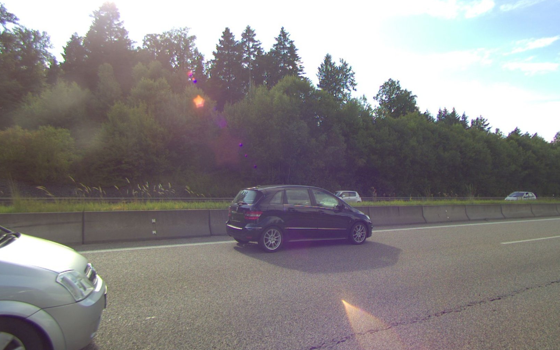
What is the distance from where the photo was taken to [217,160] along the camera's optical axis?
36421 millimetres

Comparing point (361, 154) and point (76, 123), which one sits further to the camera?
point (76, 123)

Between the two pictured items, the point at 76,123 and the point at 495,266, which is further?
the point at 76,123

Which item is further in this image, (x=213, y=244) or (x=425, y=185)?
(x=425, y=185)

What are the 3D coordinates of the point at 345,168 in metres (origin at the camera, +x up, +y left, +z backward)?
(0.81, -8.21, -43.03)

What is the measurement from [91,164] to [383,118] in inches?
1459

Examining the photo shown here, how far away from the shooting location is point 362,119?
152 ft

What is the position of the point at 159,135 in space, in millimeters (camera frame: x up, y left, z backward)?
(3781, 11929, -33525)

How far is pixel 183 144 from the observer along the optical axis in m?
35.0

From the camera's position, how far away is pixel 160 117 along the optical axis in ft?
113

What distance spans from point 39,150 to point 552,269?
108 ft

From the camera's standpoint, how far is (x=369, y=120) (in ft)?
153

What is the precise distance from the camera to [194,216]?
287 inches

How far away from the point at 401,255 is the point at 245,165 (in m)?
32.0

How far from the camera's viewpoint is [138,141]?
3270 centimetres

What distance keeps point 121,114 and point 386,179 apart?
1286 inches

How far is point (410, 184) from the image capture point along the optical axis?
48.9m

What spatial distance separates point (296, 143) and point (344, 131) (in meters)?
8.37

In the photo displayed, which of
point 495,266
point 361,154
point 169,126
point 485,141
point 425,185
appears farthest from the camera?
point 485,141

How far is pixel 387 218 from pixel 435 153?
42608 millimetres

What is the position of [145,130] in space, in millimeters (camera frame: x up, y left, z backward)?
(4158, 13131, -33063)

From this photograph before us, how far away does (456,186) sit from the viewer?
5481cm

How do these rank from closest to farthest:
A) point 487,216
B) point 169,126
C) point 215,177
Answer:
point 487,216, point 169,126, point 215,177
